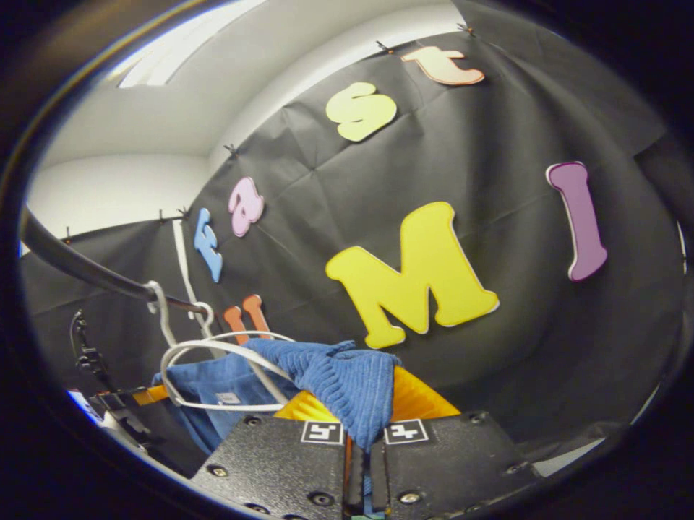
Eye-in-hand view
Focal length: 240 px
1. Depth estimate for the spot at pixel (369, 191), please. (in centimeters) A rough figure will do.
56
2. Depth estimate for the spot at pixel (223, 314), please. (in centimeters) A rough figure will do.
91
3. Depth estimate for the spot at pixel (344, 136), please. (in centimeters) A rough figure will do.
60
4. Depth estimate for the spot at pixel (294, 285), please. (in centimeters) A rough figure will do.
68
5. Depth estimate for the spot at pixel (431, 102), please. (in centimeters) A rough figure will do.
46
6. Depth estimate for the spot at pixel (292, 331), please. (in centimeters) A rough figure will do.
69
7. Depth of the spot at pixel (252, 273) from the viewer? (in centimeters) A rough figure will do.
79
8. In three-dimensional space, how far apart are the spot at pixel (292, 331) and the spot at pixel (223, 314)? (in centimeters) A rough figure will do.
44
